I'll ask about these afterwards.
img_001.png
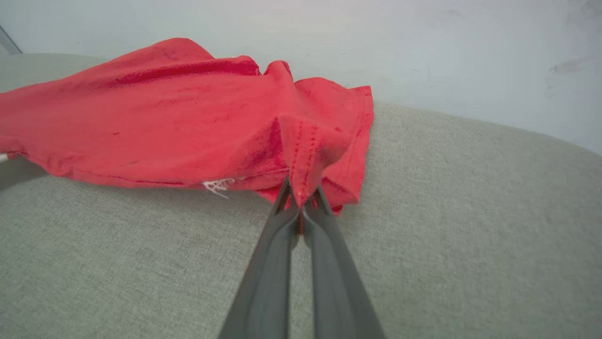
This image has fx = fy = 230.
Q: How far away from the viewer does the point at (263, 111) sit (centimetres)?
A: 26cm from the camera.
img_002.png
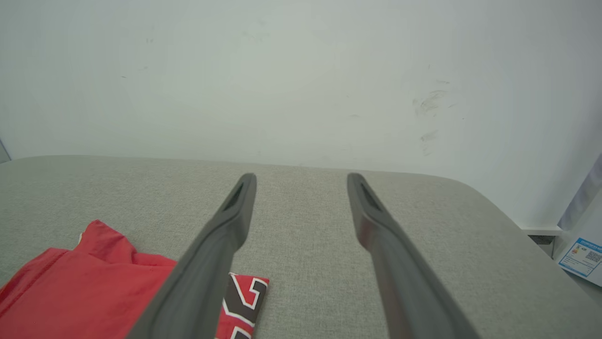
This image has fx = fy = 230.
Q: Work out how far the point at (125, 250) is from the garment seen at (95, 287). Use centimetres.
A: It comes to 4cm.
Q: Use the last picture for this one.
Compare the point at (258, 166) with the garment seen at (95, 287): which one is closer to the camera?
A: That's the garment seen at (95, 287).
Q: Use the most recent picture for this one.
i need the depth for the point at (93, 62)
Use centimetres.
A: Around 62cm.
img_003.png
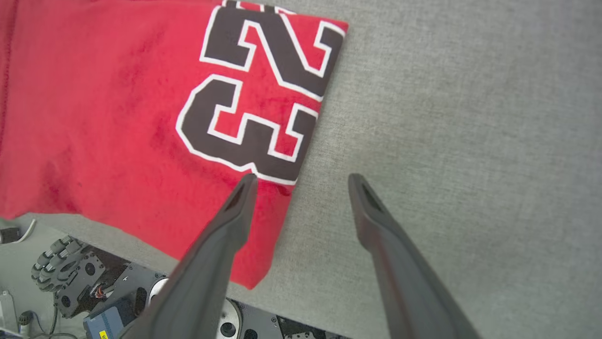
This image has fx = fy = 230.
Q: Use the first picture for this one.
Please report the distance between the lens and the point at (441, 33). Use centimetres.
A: Estimated at 37cm.
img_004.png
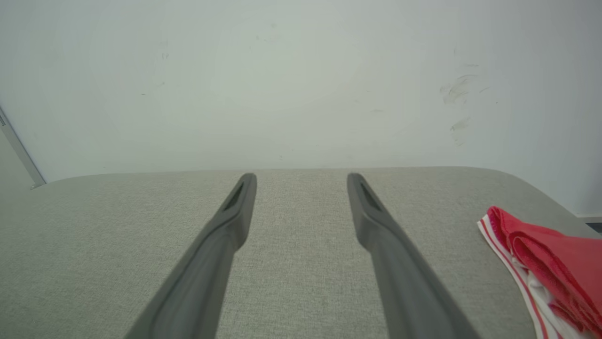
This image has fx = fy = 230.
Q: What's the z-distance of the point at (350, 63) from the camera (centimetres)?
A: Its depth is about 55cm.
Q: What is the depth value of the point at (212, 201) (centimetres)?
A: The depth is 38cm.
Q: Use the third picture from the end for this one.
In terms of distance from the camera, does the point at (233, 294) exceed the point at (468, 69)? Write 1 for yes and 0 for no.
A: 0
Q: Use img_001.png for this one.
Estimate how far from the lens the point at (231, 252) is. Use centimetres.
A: The depth is 15cm.
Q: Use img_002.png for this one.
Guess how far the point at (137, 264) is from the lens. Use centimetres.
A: Somewhere near 24cm.
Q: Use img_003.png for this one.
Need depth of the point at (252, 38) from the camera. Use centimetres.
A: That's 12cm.
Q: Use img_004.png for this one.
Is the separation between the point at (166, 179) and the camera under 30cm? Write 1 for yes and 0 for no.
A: 0
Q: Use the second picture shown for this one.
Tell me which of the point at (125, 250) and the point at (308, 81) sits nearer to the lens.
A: Pretty sure it's the point at (125, 250).
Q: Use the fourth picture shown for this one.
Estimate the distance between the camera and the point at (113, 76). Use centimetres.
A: It's roughly 64cm from the lens.
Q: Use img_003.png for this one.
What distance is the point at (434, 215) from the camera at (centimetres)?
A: I'd say 14cm.
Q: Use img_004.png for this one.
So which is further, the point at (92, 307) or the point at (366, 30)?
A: The point at (366, 30) is further.
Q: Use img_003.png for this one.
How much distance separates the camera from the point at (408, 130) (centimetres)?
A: 13cm or so.
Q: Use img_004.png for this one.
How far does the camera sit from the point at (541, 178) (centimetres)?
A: 62cm, roughly.
